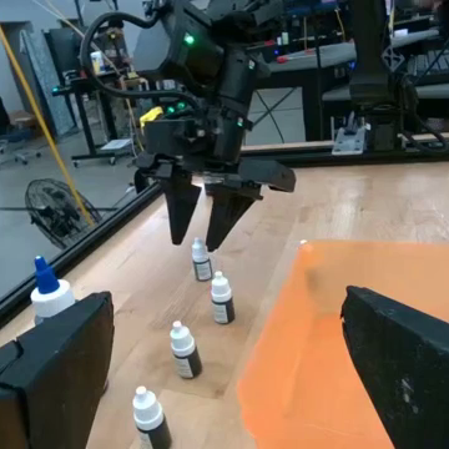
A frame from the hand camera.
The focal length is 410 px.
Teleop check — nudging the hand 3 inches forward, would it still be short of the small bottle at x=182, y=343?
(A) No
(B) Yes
(B) Yes
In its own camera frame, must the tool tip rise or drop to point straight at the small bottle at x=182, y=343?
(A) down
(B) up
(A) down
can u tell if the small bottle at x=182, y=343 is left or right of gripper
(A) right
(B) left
(B) left
